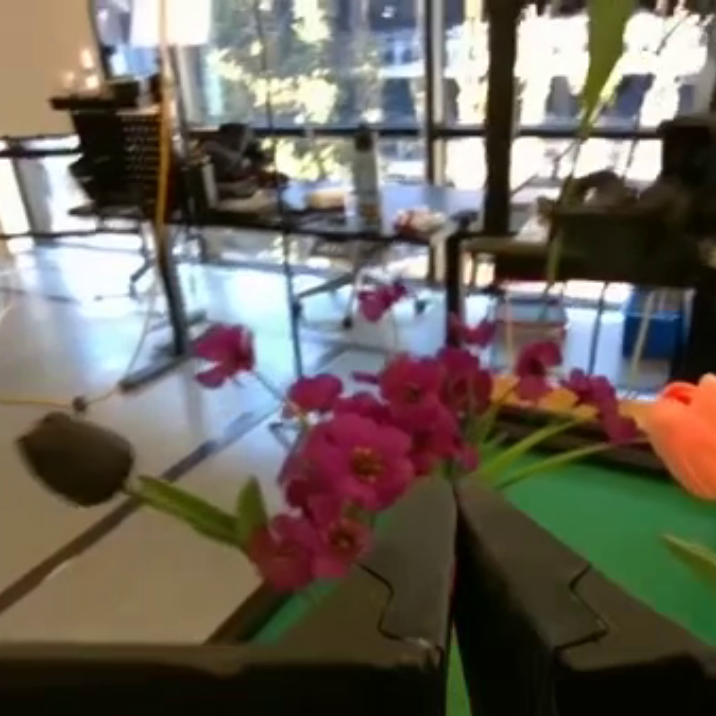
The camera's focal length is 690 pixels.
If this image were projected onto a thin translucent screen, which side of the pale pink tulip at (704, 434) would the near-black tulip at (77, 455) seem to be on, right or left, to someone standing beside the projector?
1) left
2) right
1
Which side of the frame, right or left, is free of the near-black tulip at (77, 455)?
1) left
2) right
2
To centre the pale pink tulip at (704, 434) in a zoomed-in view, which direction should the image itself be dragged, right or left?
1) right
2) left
2
